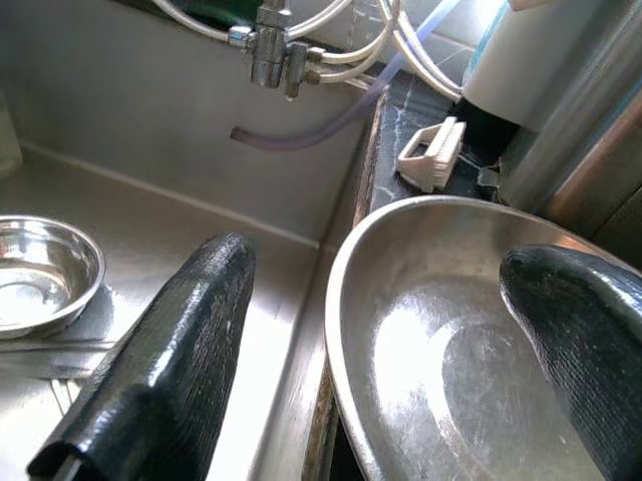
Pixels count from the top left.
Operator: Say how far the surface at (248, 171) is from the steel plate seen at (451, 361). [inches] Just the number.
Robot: 15.4
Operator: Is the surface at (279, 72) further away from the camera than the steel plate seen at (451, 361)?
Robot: Yes.
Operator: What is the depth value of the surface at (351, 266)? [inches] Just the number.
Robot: 5.7
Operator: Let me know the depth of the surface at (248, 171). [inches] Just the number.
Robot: 19.6
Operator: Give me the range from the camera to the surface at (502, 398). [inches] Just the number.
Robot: 5.9
